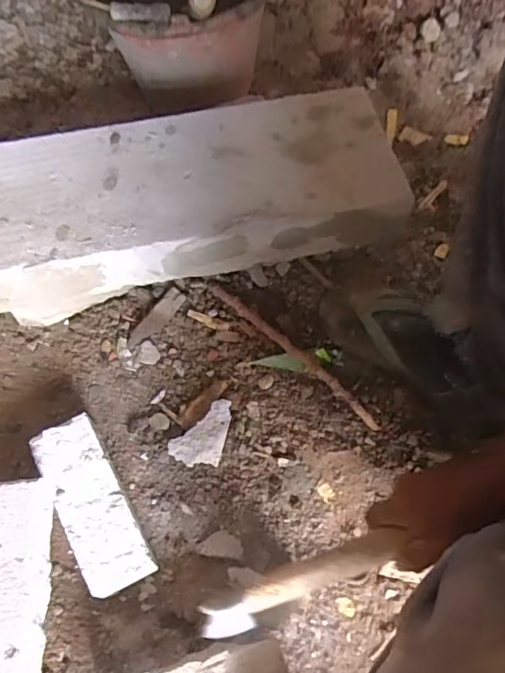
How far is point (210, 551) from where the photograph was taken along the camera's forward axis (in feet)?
1.887

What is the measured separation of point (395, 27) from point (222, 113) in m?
0.426

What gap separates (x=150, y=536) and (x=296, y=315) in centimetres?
33.9

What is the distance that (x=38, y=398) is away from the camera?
2.118 feet

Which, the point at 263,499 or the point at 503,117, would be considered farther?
the point at 263,499

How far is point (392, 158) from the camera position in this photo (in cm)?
64.9

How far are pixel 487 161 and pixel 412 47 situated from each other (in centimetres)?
52.4

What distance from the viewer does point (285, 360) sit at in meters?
0.681

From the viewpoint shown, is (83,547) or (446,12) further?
(446,12)

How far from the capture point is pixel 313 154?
646 millimetres

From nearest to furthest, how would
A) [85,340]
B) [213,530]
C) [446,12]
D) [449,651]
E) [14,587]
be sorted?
[449,651], [14,587], [213,530], [85,340], [446,12]

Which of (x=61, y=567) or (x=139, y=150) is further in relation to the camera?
(x=139, y=150)

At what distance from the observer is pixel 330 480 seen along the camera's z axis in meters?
0.620

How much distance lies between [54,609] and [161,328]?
0.356 metres

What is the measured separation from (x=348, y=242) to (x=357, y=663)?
48.4cm

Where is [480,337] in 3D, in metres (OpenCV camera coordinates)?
(0.228, 0.003, 0.535)

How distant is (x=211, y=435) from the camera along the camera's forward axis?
615mm

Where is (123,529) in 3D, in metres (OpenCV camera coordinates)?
(-0.141, 0.210, 0.543)

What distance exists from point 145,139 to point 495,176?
39.6 cm

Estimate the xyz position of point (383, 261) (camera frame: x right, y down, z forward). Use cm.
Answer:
(18.8, -10.7, 77.2)

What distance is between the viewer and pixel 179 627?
54.8 centimetres

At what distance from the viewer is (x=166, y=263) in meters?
0.609

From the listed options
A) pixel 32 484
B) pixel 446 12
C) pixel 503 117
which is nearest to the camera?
pixel 503 117
